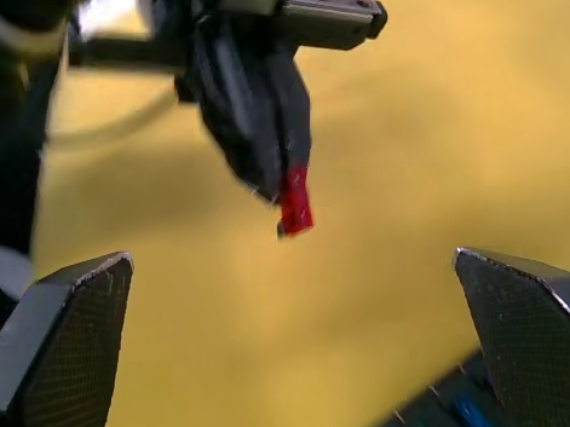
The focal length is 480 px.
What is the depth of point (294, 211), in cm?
14.1
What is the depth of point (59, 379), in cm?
6.7
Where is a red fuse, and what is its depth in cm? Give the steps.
Pixel: (297, 206)
Opposite edges: (295, 166), (295, 235)
Size in pixels = 235 - 166 = 69 px
Actual size ≈ 2.1 cm
Distance from the camera = focal length · actual size / size in pixels = 480 · 2.1 / 69 = 14.6 cm
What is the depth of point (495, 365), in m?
0.09
